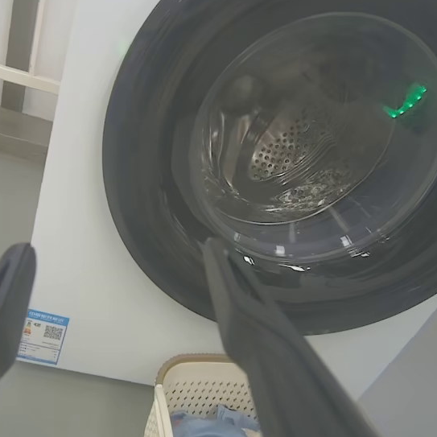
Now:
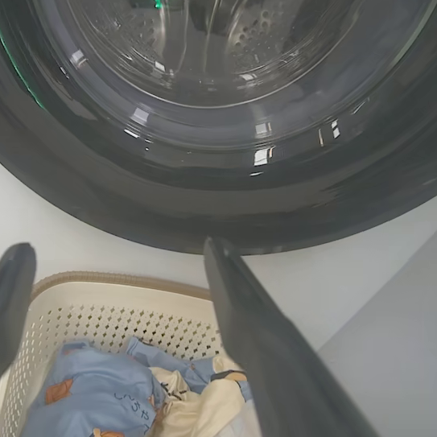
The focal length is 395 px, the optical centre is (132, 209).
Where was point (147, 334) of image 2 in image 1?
[229, 401]
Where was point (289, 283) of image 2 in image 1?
[334, 354]
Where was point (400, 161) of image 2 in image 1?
[420, 267]
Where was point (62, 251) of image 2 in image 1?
[168, 338]
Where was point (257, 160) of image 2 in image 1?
[326, 268]
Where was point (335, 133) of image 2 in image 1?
[376, 249]
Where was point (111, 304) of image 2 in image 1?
[206, 379]
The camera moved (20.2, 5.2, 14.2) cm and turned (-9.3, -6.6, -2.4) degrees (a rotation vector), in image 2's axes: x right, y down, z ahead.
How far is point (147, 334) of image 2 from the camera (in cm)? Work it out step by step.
In image 1: (229, 401)
Lens distortion: small
With the camera's turn undone = (229, 401) rotated by (9.3, 6.6, 2.4) degrees = (264, 336)
Shift in x = 264 - 147 = 117 px
Pixels from centre = 264 - 132 = 132 px
Depth = (focal length * move right - pixels from centre * move ahead) / shift = (395 * 20.2 - 132 * 14.2) / 117 = (7979 - 1874.4) / 117 = 6104.6 / 117 = 52.2 cm
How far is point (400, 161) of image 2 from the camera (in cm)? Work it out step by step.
In image 1: (420, 267)
Lens distortion: small
With the camera's turn undone = (420, 267) rotated by (9.3, 6.6, 2.4) degrees = (490, 219)
Shift in x = 490 - 400 = 90 px
Pixels from centre = 490 - 132 = 358 px
Depth = (focal length * move right - pixels from centre * move ahead) / shift = (395 * 20.2 - 358 * 14.2) / 90 = (7979 - 5083.6) / 90 = 2895.4 / 90 = 32.2 cm
